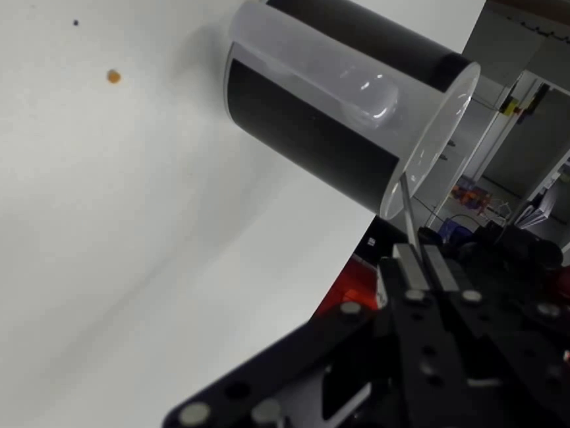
How far from the camera would you say the dark mug at x=315, y=138 is, in meters?
0.208 m.
what depth is point x=347, y=111 at
Report lengths in meters.
0.191 m.
which one closer to camera, point x=463, y=124 or point x=377, y=95?
Point x=377, y=95.
